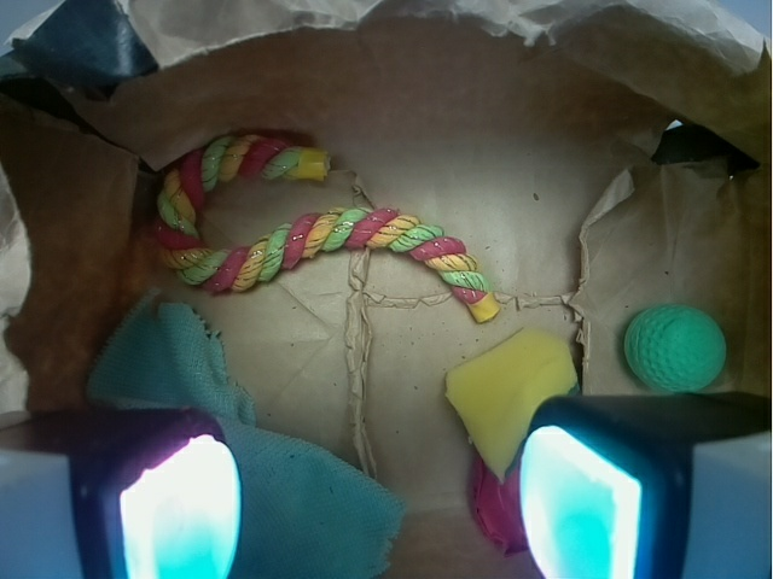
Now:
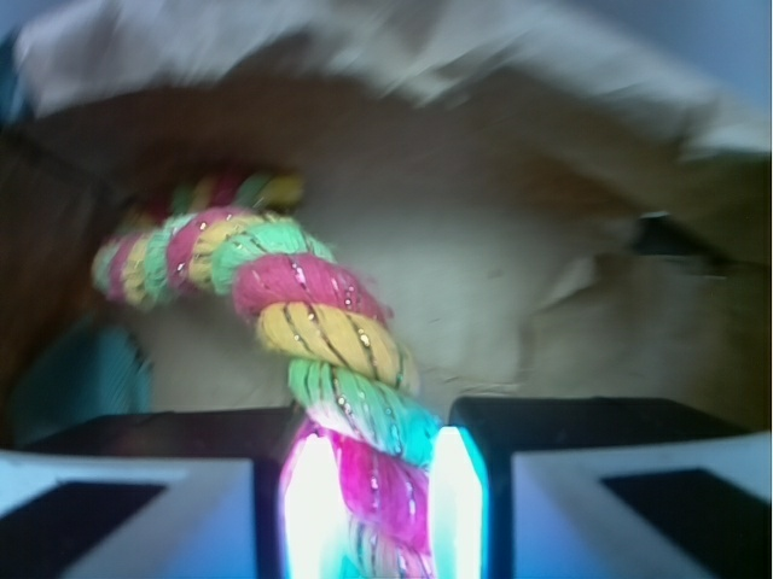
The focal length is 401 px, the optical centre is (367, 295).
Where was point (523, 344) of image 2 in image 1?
[569, 258]
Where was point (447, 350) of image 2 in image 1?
[502, 274]
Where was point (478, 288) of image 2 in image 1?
[524, 213]
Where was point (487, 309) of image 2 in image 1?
[534, 231]
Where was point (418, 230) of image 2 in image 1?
[463, 165]
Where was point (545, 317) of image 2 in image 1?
[586, 232]
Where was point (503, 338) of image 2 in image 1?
[550, 255]
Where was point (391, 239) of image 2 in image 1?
[438, 177]
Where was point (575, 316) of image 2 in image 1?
[612, 227]
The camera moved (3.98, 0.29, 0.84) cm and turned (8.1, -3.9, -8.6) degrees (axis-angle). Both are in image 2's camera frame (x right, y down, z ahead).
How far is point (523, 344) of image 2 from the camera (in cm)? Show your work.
Same point in image 1: (569, 258)
Lens distortion: small
Without the rotation = (569, 258) rotated by (-8.1, 3.9, 8.6) degrees = (604, 348)
Parallax in x = 604 - 523 = 81 px
Pixels from centre = 604 - 367 = 237 px
Depth = (focal length * move right - pixels from centre * move ahead) / parallax = (401 * 3.98 - 237 * 0.84) / 81 = (1595.98 - 199.08) / 81 = 1396.9 / 81 = 17.2 cm
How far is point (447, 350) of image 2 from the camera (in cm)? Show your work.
Same point in image 1: (502, 274)
Lens distortion: small
Without the rotation = (502, 274) rotated by (-8.1, 3.9, 8.6) degrees = (531, 354)
Parallax in x = 531 - 447 = 84 px
Pixels from centre = 531 - 367 = 164 px
Depth = (focal length * move right - pixels from centre * move ahead) / parallax = (401 * 3.98 - 164 * 0.84) / 84 = (1595.98 - 137.76) / 84 = 1458.22 / 84 = 17.4 cm
